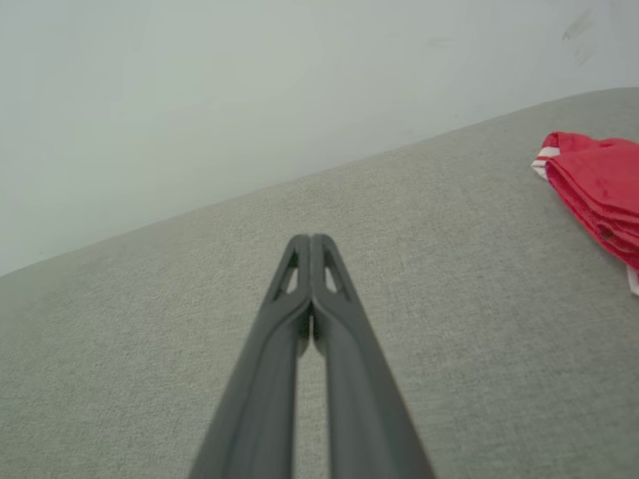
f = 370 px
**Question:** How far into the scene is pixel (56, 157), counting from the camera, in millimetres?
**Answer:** Roughly 687 millimetres.

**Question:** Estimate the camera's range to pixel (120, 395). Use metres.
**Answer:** It's about 0.259 metres away.

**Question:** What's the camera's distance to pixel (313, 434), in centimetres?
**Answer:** Pixel (313, 434) sits about 19.7 centimetres away.

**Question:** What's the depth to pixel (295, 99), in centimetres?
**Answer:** Approximately 61.2 centimetres.

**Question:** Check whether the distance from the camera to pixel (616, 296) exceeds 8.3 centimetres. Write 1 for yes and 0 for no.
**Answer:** 1

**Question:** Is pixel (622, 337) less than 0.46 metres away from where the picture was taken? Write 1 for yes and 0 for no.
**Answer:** 1

